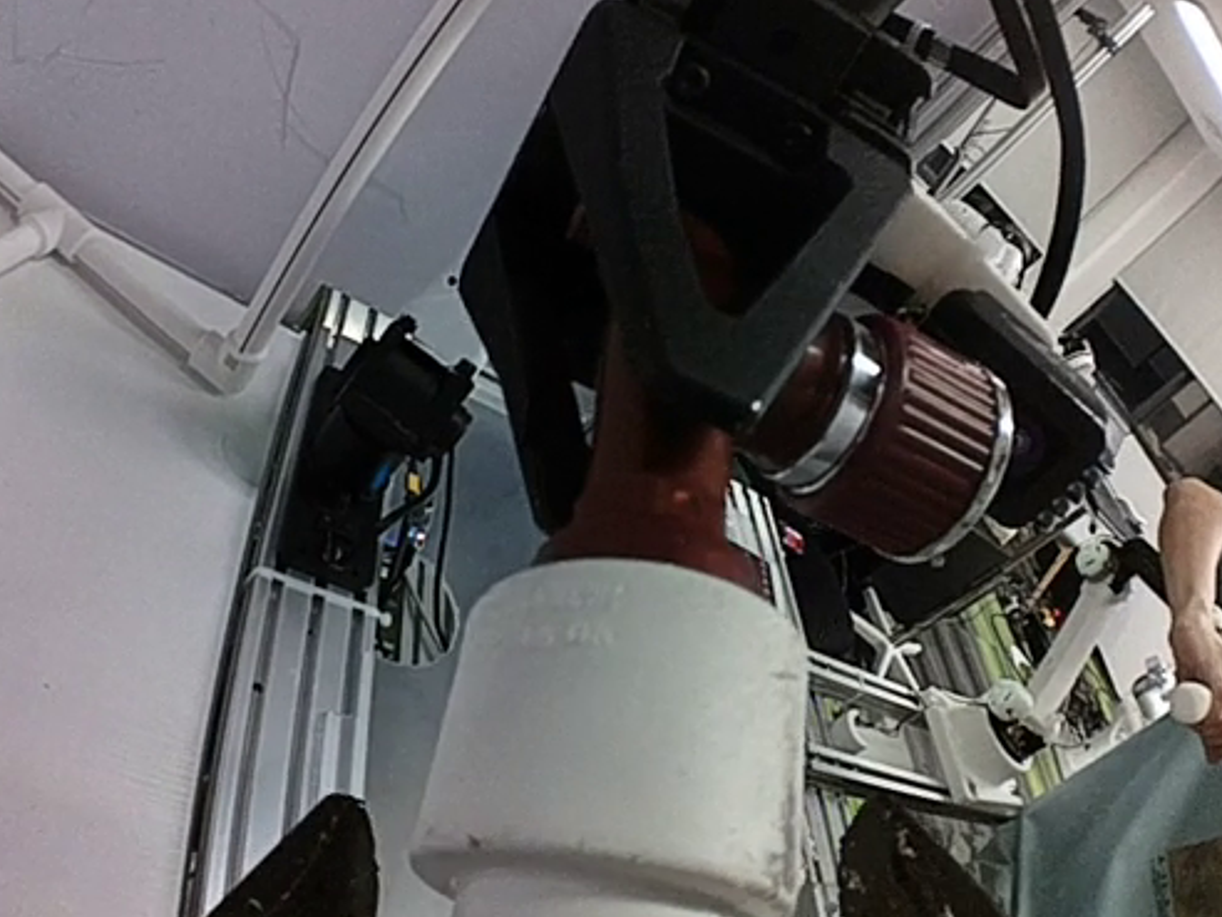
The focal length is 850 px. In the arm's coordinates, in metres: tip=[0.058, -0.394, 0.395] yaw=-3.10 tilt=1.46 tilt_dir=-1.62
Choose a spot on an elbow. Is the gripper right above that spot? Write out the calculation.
Elbow: at (612, 741)
Where the gripper would land: (619, 831)
Gap right in the picture ≈ -0.023 m
Gap up in the picture ≈ -0.011 m (measured parallel to the ground, though from here the point appears above the landing spot)
Picture right, in the arm's axes = (cos(yaw), sin(yaw)) = (cos(-3.10), sin(-3.10)) = (-0.999, -0.042)
Picture up, in the arm's axes = (-sin(yaw), cos(yaw)) = (0.042, -0.999)
Move = gap right · picture right + gap up · picture up = -0.023 · (-0.999, -0.042) + (-0.011) · (0.042, -0.999) = (0.023, 0.012) m
Goal = tip + move = (0.058, -0.394) + (0.023, 0.012) = (0.081, -0.382) m
Length of the move = √(0.023² + 0.012²) = 0.026 m
Lined up (within 0.02 m)? 0.026 ≥ 0.02, so no
